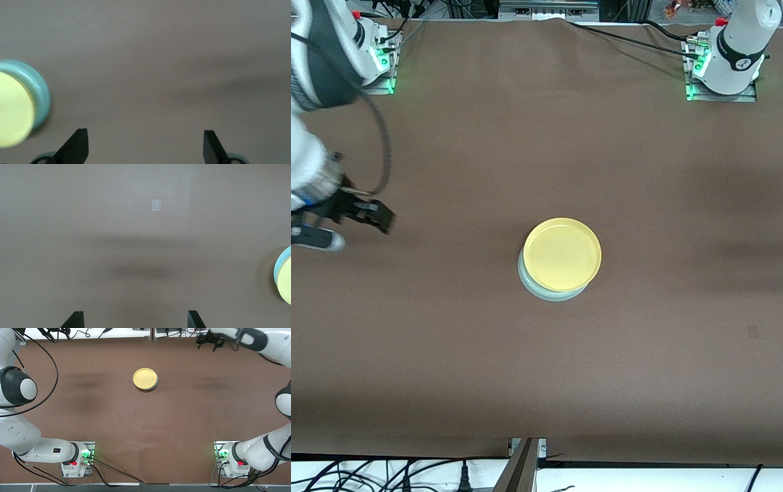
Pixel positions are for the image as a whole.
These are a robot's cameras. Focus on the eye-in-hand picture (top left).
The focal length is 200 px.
finger-to-yellow plate at (13, 110) gap	15.7 inches
